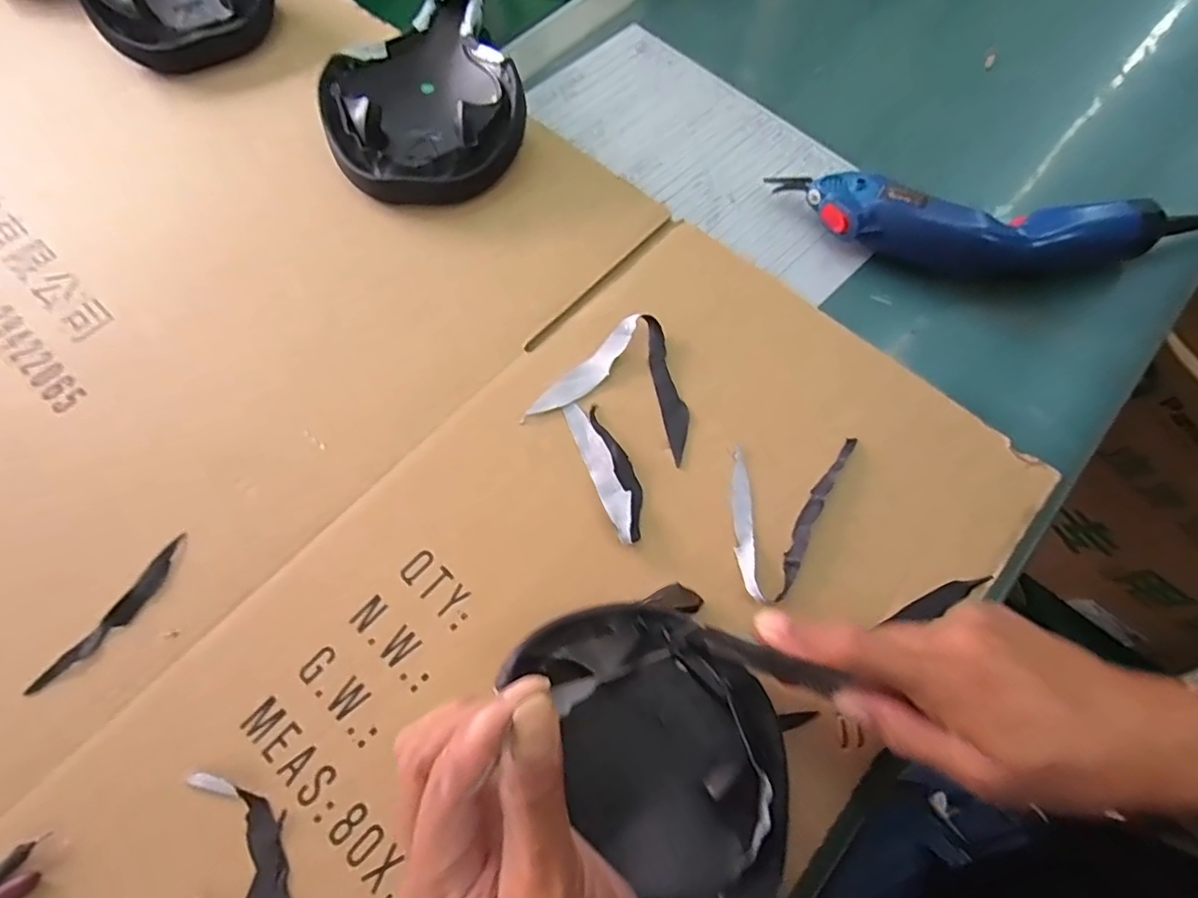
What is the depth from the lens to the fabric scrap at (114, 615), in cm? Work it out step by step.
Opposite edges: (186, 534), (26, 695)
Actual size across the line of sight ≈ 12.0 cm
Size in pixels = √((186 − 26)² + (695 − 534)²) = 227 px
Focal length ≈ 600 px
Depth = focal length × actual size ÷ size in pixels = 600 × 12.0 ÷ 227 = 31.7 cm
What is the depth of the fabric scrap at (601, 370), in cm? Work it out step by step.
Opposite edges: (526, 411), (681, 464)
Actual size across the line of sight ≈ 10.1 cm
Size in pixels = √((681 − 526)² + (464 − 411)²) = 164 px
Depth = focal length × actual size ÷ size in pixels = 600 × 10.1 ÷ 164 = 37.0 cm
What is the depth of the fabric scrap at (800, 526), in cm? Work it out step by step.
Opposite edges: (847, 438), (773, 601)
Actual size across the line of sight ≈ 10.2 cm
Size in pixels = √((847 − 773)² + (601 − 438)²) = 179 px
Depth = focal length × actual size ÷ size in pixels = 600 × 10.2 ÷ 179 = 34.2 cm
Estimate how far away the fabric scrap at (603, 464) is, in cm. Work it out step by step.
Opposite edges: (576, 403), (638, 541)
Actual size across the line of sight ≈ 8.8 cm
Size in pixels = √((638 − 576)² + (541 − 403)²) = 151 px
Depth = focal length × actual size ÷ size in pixels = 600 × 8.8 ÷ 151 = 35.0 cm
